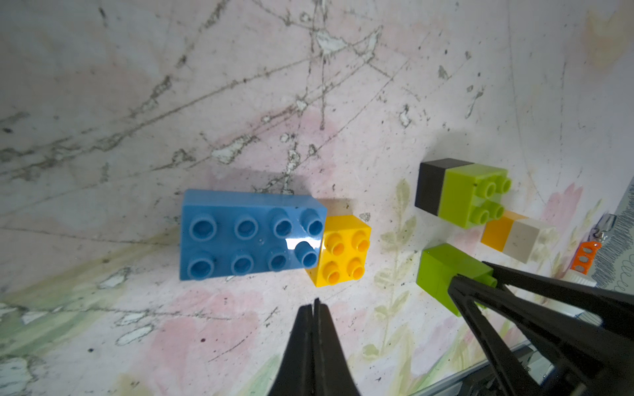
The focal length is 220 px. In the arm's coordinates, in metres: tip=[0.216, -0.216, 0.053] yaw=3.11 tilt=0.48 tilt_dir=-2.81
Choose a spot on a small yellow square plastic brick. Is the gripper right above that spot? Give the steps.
Small yellow square plastic brick: at (340, 267)
Spot straight below the gripper: (281, 265)
Offset right in the picture ≈ 0.027 m
Offset up in the picture ≈ 0.003 m
Picture right, in the arm's axes = (cos(yaw), sin(yaw)) = (cos(3.11), sin(3.11)) = (-1.000, 0.032)
Picture up, in the arm's axes = (-sin(yaw), cos(yaw)) = (-0.032, -1.000)
Move = offset right × picture right + offset up × picture up = 0.027 × (-1.000, 0.032) + 0.003 × (-0.032, -1.000) = (-0.027, -0.002) m
Target = tip + move = (0.216, -0.216) + (-0.027, -0.002) = (0.189, -0.218) m
Length of the move = √((-0.027)² + (-0.002)²) = 0.027 m
Lined up (within 0.02 m)? 0.027 ≥ 0.02, so no
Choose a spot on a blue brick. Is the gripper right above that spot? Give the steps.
Blue brick: at (245, 233)
Spot straight below the gripper: (281, 265)
Offset right in the picture ≈ -0.021 m
Offset up in the picture ≈ 0.033 m
Picture right, in the arm's axes = (cos(yaw), sin(yaw)) = (cos(3.11), sin(3.11)) = (-1.000, 0.032)
Picture up, in the arm's axes = (-sin(yaw), cos(yaw)) = (-0.032, -1.000)
Move = offset right × picture right + offset up × picture up = -0.021 × (-1.000, 0.032) + 0.033 × (-0.032, -1.000) = (0.020, -0.034) m
Target = tip + move = (0.216, -0.216) + (0.020, -0.034) = (0.236, -0.250) m
Length of the move = √(0.020² + (-0.034)²) = 0.039 m
Lined up (within 0.02 m)? 0.039 ≥ 0.02, so no
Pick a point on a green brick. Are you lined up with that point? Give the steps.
Green brick: at (445, 261)
Spot straight below the gripper: (281, 265)
Offset right in the picture ≈ 0.125 m
Offset up in the picture ≈ -0.023 m
Picture right, in the arm's axes = (cos(yaw), sin(yaw)) = (cos(3.11), sin(3.11)) = (-1.000, 0.032)
Picture up, in the arm's axes = (-sin(yaw), cos(yaw)) = (-0.032, -1.000)
Move = offset right × picture right + offset up × picture up = 0.125 × (-1.000, 0.032) + (-0.023) × (-0.032, -1.000) = (-0.124, 0.027) m
Target = tip + move = (0.216, -0.216) + (-0.124, 0.027) = (0.092, -0.189) m
Length of the move = √((-0.124)² + 0.027²) = 0.127 m
Lined up (within 0.02 m)? 0.127 ≥ 0.02, so no
